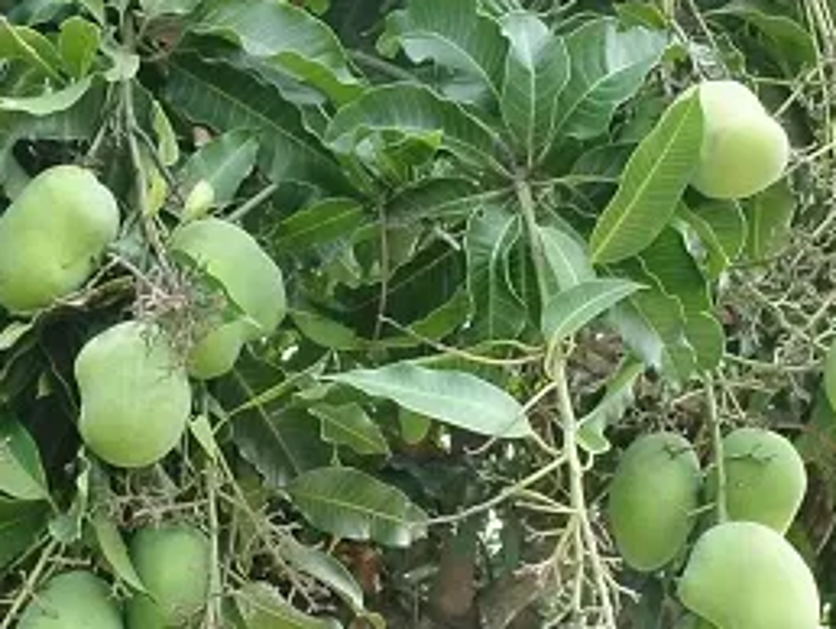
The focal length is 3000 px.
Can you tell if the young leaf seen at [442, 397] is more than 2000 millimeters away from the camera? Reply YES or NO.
NO.

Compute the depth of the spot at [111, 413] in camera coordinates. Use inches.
68.5

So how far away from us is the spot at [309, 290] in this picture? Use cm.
205.7

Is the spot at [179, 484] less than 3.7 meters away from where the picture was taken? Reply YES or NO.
YES.

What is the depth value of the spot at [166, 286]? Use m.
1.777

